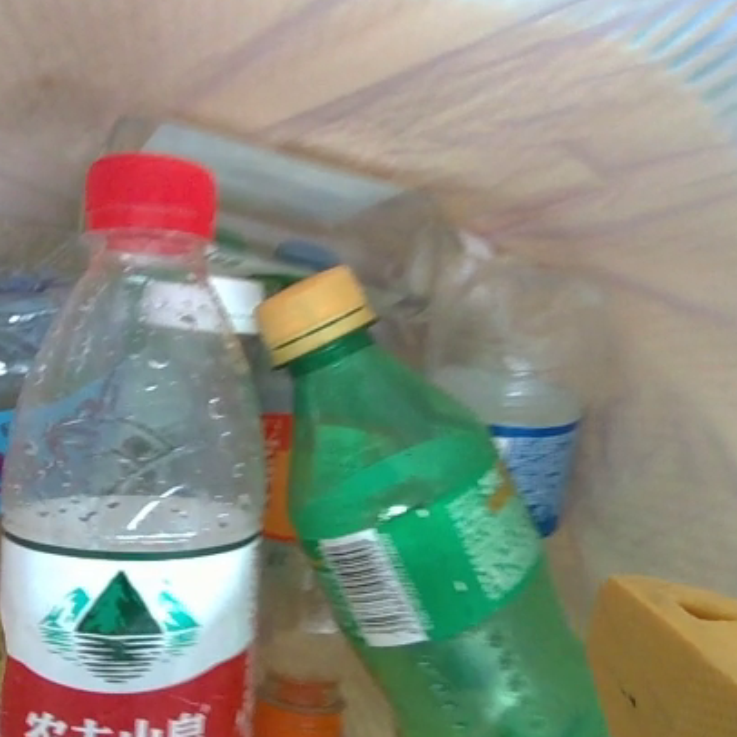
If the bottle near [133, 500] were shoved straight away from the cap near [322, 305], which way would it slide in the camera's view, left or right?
left

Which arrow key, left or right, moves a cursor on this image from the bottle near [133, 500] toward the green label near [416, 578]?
right

